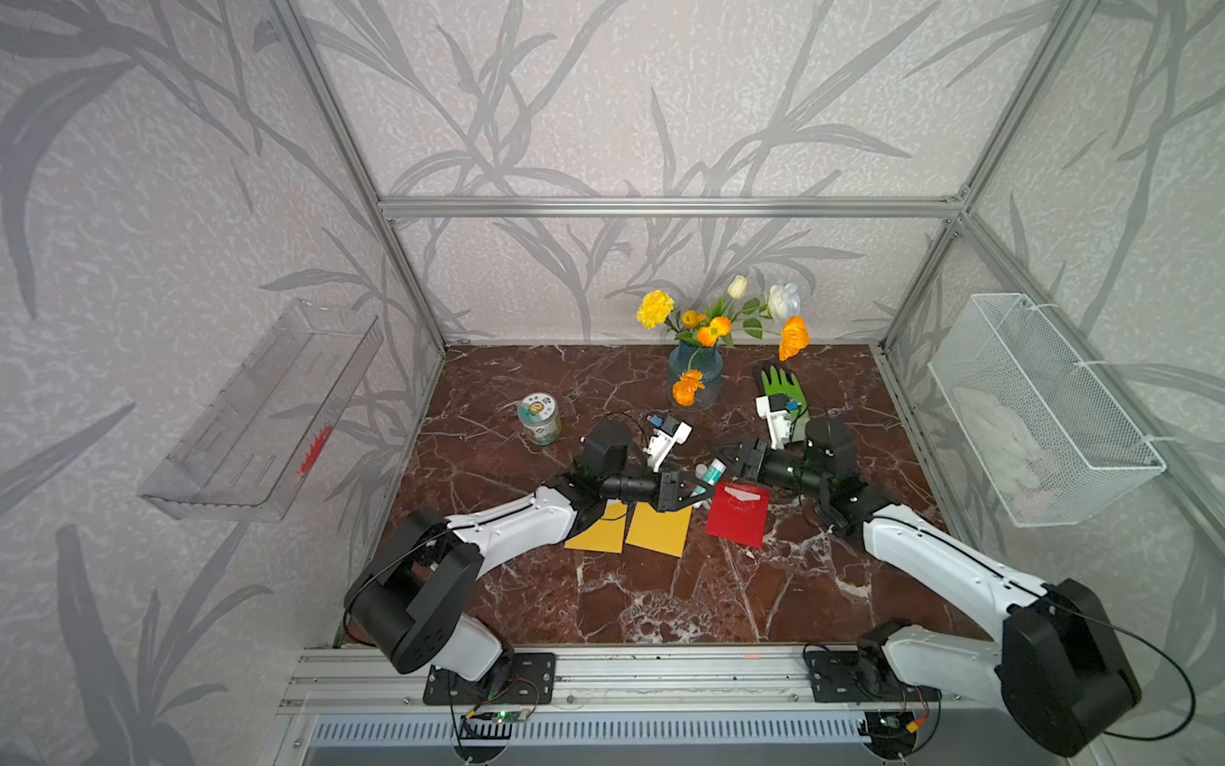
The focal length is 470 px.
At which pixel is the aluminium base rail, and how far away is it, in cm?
(311, 678), 76.2 cm
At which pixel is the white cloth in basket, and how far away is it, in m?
(999, 437), 0.783 m
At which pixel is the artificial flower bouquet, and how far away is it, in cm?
(781, 313), 83.2 cm
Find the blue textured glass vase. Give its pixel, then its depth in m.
(707, 360), 1.014 m
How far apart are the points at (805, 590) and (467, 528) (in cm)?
63.0
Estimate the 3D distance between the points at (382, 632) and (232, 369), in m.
0.469
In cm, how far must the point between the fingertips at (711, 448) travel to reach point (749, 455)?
9.6
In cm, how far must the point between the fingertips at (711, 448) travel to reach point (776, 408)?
12.7
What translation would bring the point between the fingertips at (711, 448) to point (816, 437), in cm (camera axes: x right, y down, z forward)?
12.0, -3.6, -15.4
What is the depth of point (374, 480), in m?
0.995
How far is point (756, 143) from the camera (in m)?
0.893
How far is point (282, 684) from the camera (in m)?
0.743
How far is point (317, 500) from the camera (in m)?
0.823
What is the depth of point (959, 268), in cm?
100.9
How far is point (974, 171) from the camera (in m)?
0.911
